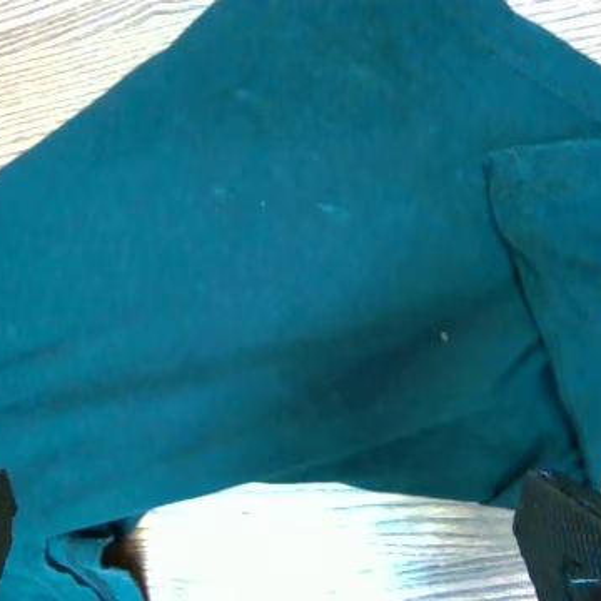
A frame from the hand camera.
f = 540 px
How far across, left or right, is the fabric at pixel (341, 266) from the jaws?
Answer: Right 3.4 centimetres
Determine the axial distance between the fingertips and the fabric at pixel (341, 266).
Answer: About 16.1 centimetres
